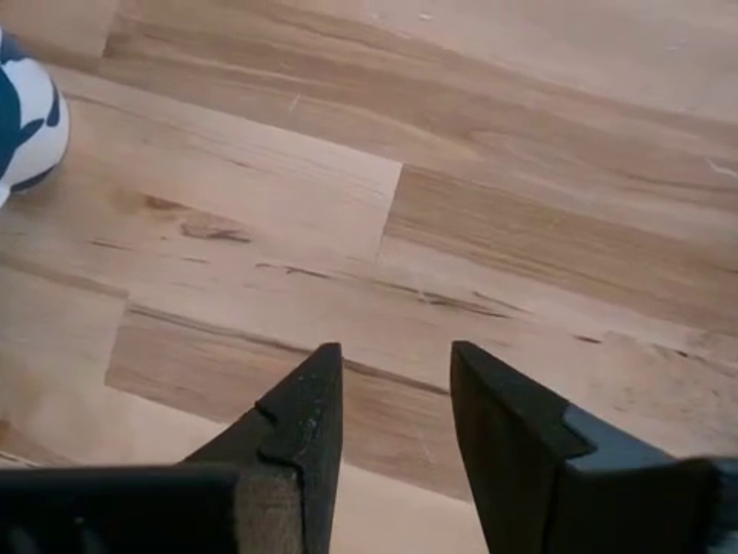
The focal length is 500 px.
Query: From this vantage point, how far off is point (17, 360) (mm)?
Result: Around 223 millimeters.
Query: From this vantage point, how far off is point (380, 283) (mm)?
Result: Roughly 217 millimeters from the viewpoint.
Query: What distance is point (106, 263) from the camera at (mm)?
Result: Its depth is about 221 millimeters.
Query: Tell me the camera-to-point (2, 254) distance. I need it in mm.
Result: Estimated at 223 millimeters.
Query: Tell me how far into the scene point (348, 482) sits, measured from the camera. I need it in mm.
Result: It's about 218 millimeters away.
